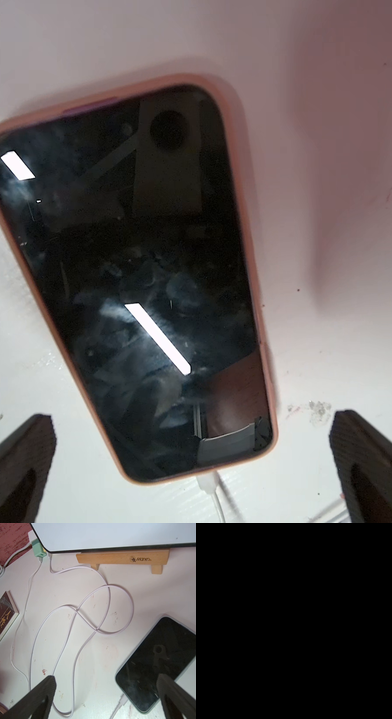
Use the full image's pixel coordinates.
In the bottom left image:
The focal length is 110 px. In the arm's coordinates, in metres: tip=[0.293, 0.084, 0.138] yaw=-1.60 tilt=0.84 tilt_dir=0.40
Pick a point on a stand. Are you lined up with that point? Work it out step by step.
Stand: at (122, 557)
Where the gripper would land if lowered vertically: (133, 667)
Offset right in the picture ≈ 0.002 m
Offset up in the picture ≈ 0.184 m
Picture right, in the arm's axes = (cos(yaw), sin(yaw)) = (cos(-1.60), sin(-1.60)) = (-0.029, -1.000)
Picture up, in the arm's axes = (-sin(yaw), cos(yaw)) = (1.000, -0.029)
Move = offset right × picture right + offset up × picture up = 0.002 × (-0.029, -1.000) + 0.184 × (1.000, -0.029) = (0.184, -0.007) m
Goal = tip + move = (0.293, 0.084) + (0.184, -0.007) = (0.477, 0.077) m
Length of the move = √(0.184² + (-0.007)²) = 0.184 m
Lined up (within 0.02 m)? 0.184 ≥ 0.02, so no
